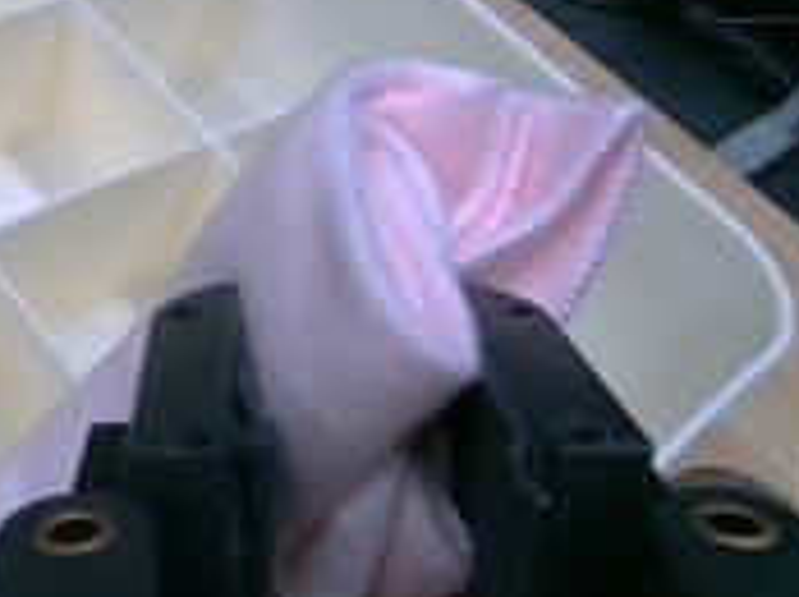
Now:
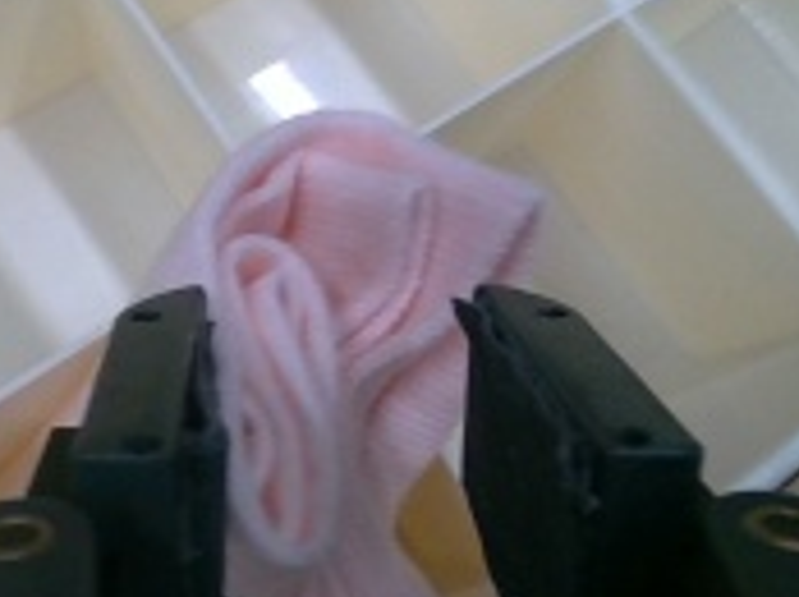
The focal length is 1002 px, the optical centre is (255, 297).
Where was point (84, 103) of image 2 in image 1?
out of view
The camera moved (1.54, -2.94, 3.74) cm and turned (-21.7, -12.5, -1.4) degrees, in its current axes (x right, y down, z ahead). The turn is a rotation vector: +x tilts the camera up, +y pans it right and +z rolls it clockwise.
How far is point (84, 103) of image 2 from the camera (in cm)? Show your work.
In image 1: out of view, so can't triangulate
Depth: about 19.1 cm
